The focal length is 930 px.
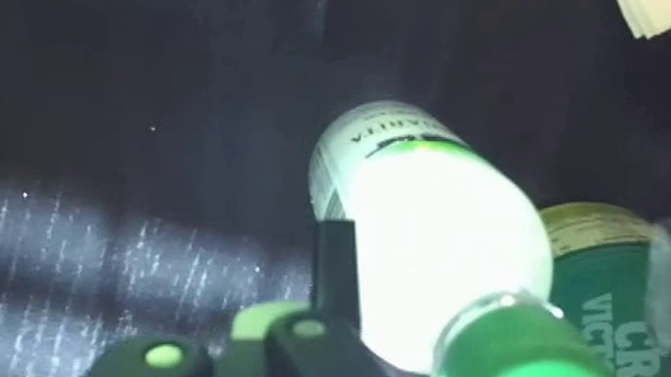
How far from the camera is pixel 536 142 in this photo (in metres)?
0.298

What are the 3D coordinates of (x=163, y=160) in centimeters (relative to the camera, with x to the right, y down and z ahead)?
(-5.3, -0.9, 29.0)

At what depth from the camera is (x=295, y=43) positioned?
284 mm

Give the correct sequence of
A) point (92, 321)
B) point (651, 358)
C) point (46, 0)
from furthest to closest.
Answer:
point (92, 321), point (46, 0), point (651, 358)

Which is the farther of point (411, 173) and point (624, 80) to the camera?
point (624, 80)

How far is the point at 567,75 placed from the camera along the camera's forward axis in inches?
11.53

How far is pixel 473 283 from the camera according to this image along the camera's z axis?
6.96 inches

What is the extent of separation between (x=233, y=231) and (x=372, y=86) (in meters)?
0.064

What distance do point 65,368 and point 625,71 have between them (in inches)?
8.03

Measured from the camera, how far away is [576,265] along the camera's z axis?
0.244 m

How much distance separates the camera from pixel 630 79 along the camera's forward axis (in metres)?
0.295

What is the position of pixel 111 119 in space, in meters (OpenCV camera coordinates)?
(-0.069, -0.021, 0.285)

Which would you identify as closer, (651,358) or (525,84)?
(651,358)

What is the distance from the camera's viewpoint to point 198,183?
293 mm

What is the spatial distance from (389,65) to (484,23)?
0.032 m

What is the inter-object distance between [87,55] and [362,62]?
83mm

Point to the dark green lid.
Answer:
(647,340)

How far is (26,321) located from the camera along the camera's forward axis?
0.300 meters
